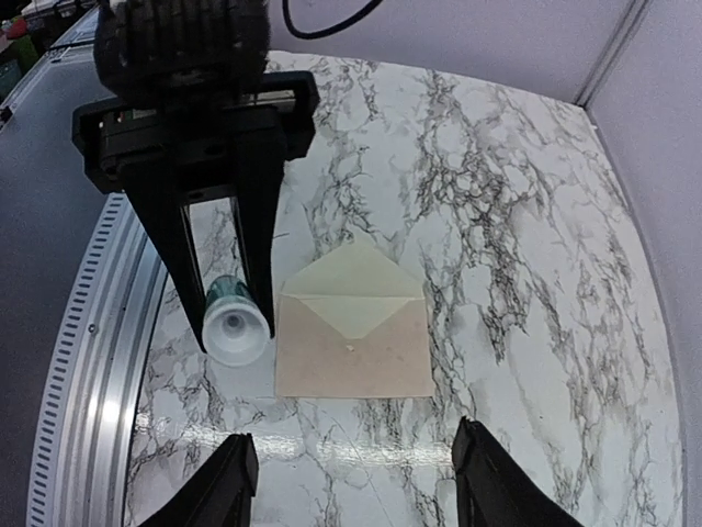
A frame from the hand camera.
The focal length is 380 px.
In the comparison between pixel (301, 514) and pixel (126, 298), the closer to the camera is pixel (301, 514).
In this photo, of pixel (543, 259) and pixel (340, 340), the more distant one is pixel (543, 259).
Checking pixel (369, 108) against pixel (523, 348), the one with less depth is pixel (523, 348).
The estimated distance from pixel (523, 348) to pixel (369, 108) is 0.423 meters.
The vector from pixel (595, 486) to pixel (301, 514) has a length of 0.338 meters.
The camera's distance to pixel (595, 486) comes out to 0.321 meters.
